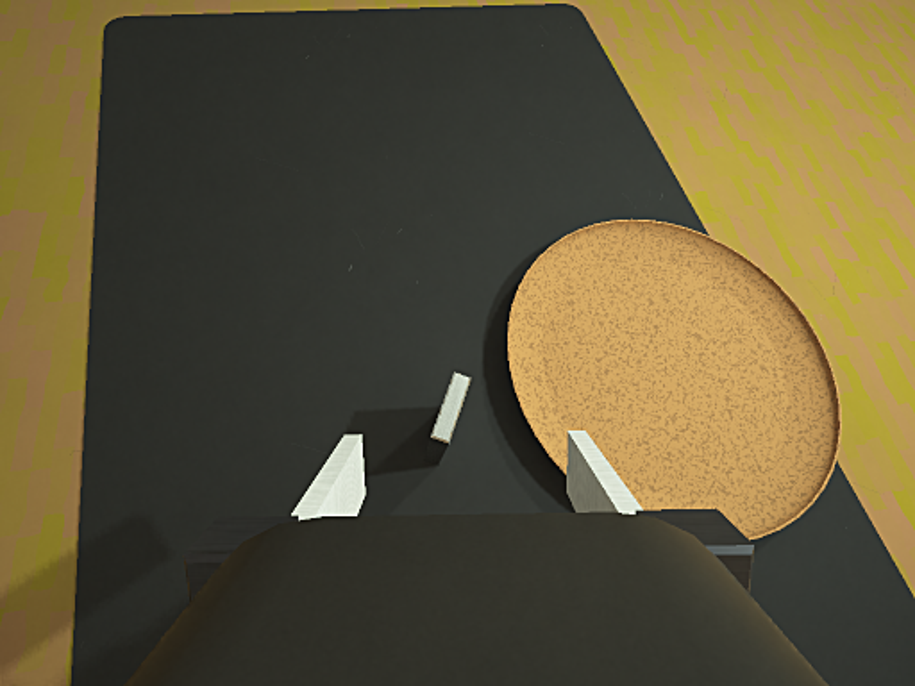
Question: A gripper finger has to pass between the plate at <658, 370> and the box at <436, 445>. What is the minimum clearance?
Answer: 0.03 m

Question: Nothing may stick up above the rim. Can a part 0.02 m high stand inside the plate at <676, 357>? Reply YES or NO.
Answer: NO

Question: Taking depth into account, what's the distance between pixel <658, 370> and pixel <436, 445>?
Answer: 0.14 m

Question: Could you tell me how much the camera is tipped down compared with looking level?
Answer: 64°

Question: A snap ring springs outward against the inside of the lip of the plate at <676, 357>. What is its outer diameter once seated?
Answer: 0.19 m

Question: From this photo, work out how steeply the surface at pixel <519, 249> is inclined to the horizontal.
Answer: 0°

